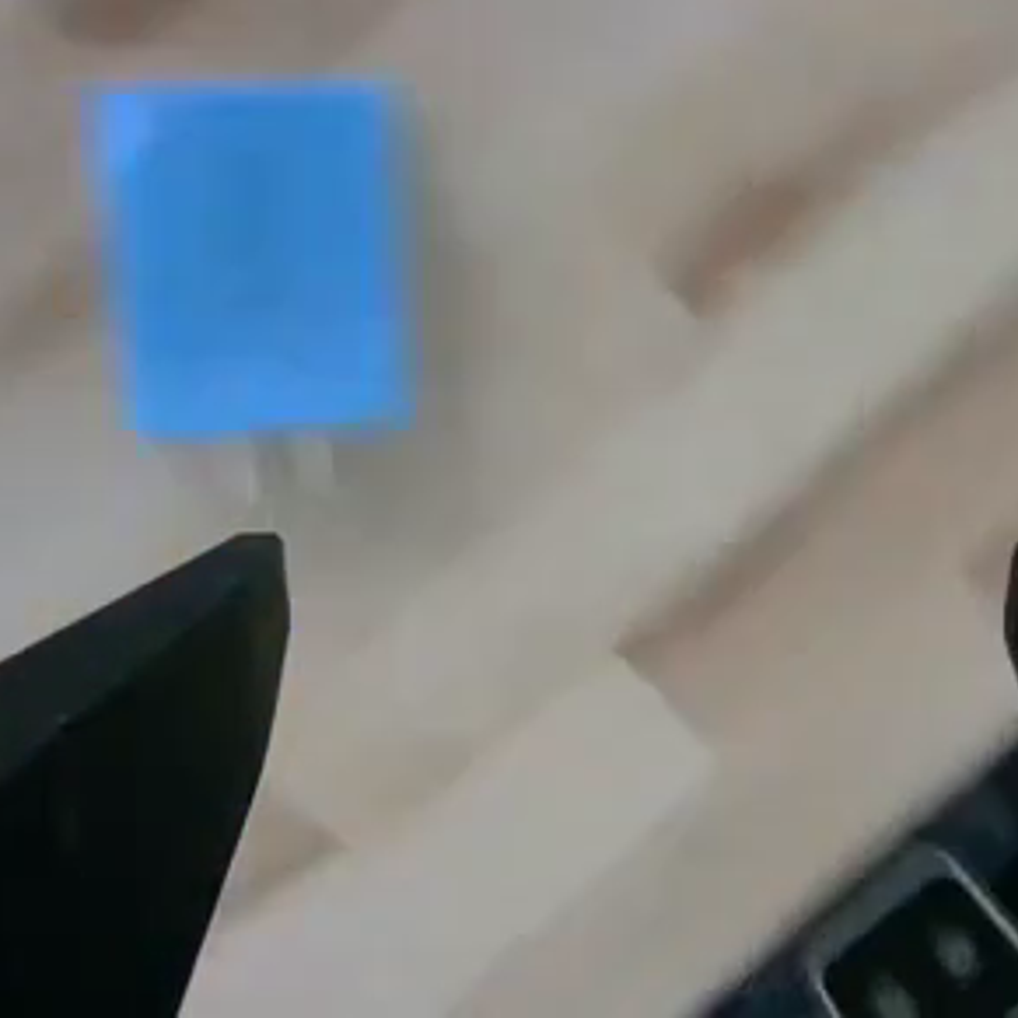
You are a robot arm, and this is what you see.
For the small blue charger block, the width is 5 cm.
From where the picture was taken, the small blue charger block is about 17 cm away.
